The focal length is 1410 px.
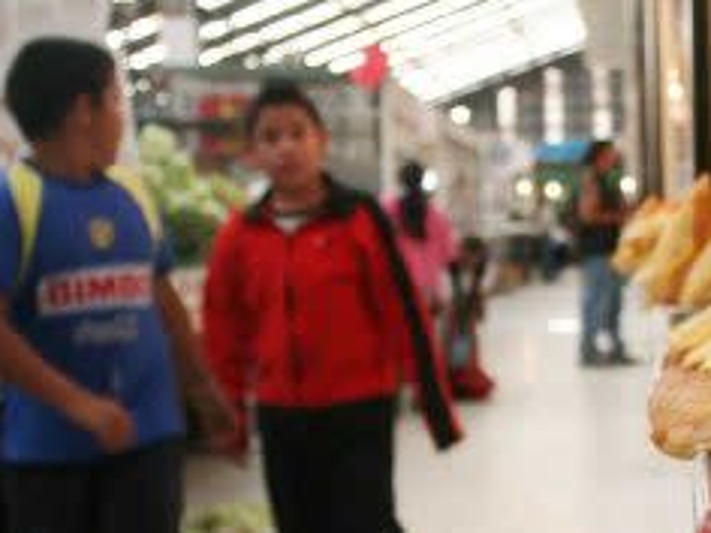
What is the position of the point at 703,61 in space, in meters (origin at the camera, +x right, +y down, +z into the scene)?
(1.32, -0.78, 5.28)

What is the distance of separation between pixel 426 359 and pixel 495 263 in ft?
68.5

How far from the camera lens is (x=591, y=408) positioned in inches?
413

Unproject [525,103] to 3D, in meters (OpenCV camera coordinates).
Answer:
(6.14, -5.88, 50.95)

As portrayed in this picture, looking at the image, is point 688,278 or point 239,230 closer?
point 688,278

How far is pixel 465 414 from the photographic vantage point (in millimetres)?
10596

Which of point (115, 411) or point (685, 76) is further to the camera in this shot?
point (685, 76)

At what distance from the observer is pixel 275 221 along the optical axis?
4.29 meters

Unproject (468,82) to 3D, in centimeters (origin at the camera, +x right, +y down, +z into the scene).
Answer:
(396, -642, 4957)

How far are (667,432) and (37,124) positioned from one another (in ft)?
8.06

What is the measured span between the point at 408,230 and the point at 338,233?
597cm

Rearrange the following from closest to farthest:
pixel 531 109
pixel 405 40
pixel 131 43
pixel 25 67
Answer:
pixel 25 67 → pixel 131 43 → pixel 405 40 → pixel 531 109

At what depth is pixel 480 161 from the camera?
25.4 m

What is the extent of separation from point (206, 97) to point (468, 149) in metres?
10.9

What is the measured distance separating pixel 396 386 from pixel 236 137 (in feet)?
25.4

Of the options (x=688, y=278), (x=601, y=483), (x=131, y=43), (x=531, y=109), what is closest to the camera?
(x=688, y=278)

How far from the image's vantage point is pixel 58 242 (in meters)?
3.55

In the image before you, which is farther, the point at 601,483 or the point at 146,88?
the point at 146,88

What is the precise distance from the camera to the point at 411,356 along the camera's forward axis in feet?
14.1

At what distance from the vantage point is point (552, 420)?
395 inches

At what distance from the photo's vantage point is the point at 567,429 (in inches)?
377

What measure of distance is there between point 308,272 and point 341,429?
1.60ft

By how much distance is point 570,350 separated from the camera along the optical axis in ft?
49.0
